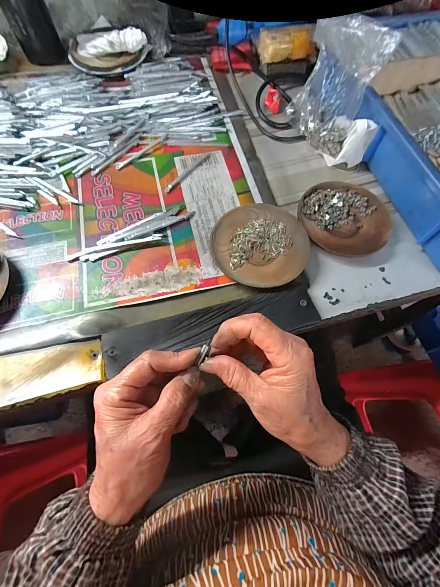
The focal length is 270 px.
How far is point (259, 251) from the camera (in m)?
0.326
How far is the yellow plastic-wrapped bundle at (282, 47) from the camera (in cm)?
44.9
